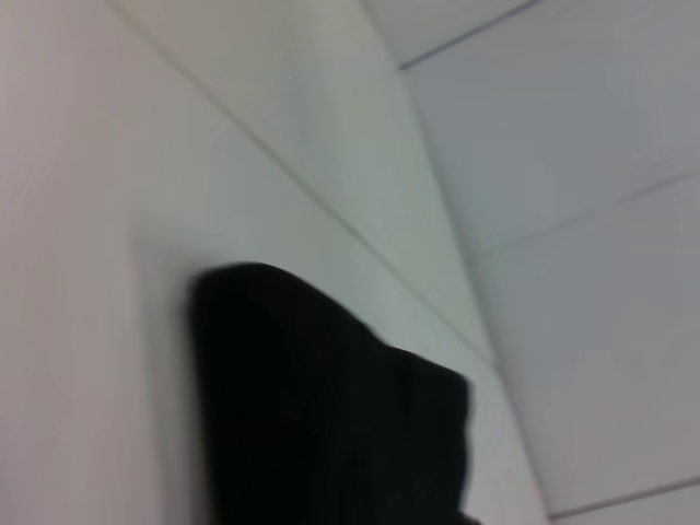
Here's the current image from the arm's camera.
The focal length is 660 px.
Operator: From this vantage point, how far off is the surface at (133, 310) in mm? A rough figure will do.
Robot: 235 millimetres
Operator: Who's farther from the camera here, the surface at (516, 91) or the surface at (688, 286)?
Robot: The surface at (516, 91)
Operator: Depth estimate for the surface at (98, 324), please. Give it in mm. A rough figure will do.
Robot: 217 millimetres
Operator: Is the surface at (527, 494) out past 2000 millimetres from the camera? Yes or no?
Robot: No
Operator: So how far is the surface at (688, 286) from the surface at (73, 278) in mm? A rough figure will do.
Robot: 780 millimetres
